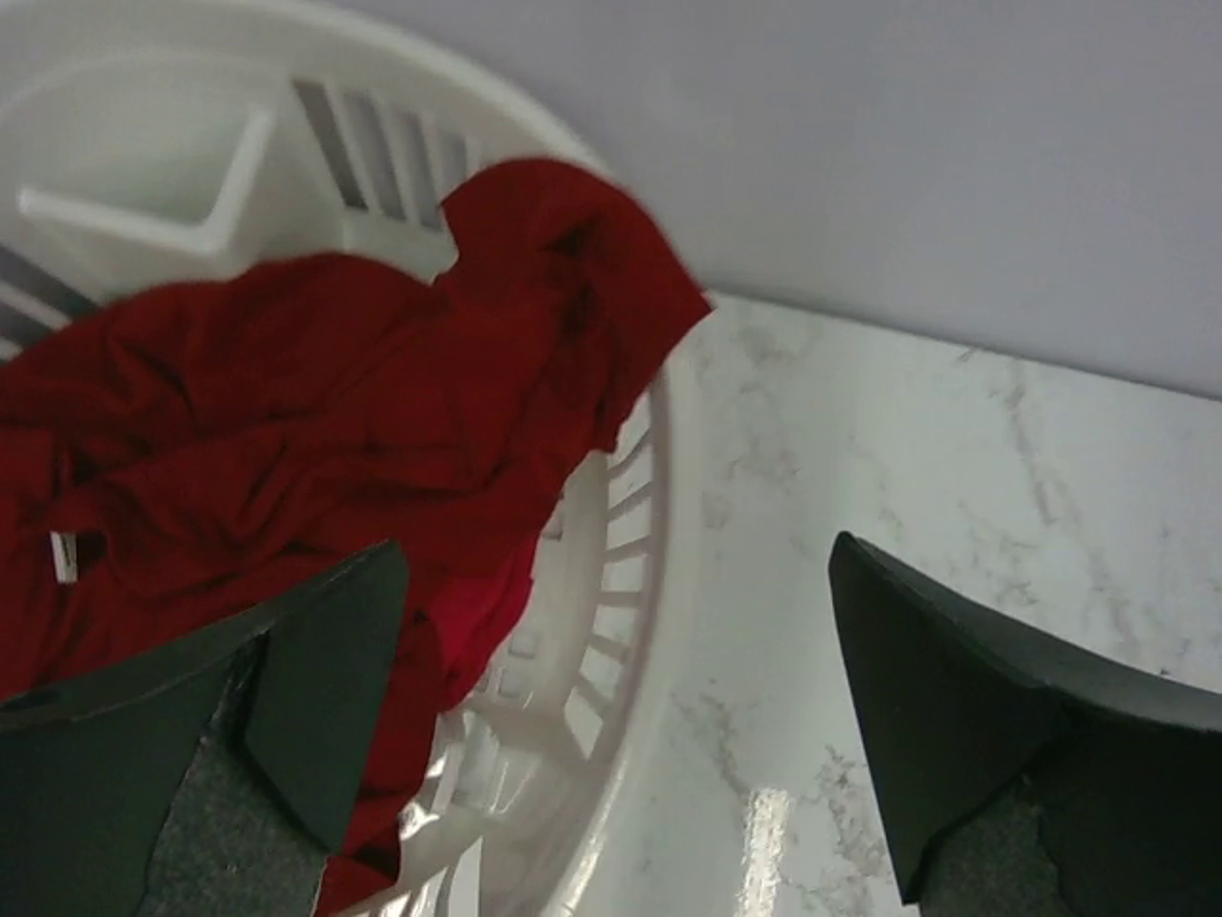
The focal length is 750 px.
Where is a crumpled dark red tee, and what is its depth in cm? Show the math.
Location: (346, 423)
Edges: (66, 328), (530, 587)
Apparent size = sqrt((530 - 66)^2 + (587 - 328)^2) = 531 px
True size: about 25.7 cm
Depth = focal length * true size / apparent size = 750 * 25.7 / 531 = 36.3 cm
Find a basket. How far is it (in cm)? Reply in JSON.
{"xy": [115, 115], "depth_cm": 32.5}
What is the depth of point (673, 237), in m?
0.422
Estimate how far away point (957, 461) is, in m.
0.451
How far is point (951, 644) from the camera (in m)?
0.093
